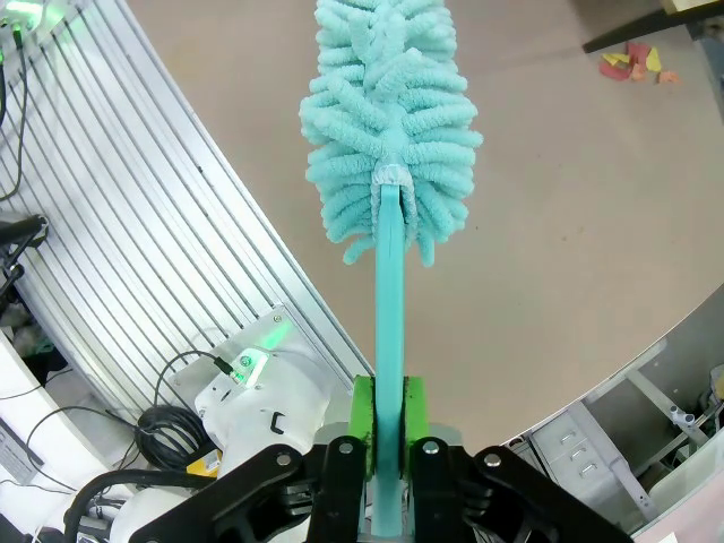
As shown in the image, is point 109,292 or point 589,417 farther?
point 589,417

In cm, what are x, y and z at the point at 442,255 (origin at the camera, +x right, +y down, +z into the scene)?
(9.2, -2.8, 40.6)

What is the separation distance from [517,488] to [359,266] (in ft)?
1.116

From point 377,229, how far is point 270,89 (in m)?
0.301

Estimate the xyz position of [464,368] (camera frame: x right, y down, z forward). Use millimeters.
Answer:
(128, 96, 446)

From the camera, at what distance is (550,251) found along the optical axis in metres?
0.396

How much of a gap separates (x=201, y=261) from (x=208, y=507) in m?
0.519

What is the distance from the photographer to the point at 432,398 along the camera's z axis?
46.0 cm

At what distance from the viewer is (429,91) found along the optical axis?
0.133 meters

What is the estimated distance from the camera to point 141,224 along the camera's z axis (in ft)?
1.784

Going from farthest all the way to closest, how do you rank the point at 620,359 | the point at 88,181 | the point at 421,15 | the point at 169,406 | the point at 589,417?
the point at 589,417 > the point at 169,406 > the point at 88,181 > the point at 620,359 > the point at 421,15

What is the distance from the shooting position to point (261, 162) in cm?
39.0

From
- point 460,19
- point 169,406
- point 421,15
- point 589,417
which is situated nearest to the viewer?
point 421,15

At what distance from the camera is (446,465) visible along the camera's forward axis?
3.67 inches

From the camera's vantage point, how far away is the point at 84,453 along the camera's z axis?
563mm

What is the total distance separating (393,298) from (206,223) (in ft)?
1.551

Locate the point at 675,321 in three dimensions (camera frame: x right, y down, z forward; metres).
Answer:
(0.413, 0.050, 0.407)

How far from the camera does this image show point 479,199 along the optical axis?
15.20 inches

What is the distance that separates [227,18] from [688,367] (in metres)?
1.925

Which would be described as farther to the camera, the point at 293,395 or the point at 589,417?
the point at 589,417

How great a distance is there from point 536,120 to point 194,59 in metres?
0.351

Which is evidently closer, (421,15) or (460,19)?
(421,15)

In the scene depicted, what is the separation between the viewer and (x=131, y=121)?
0.495 meters
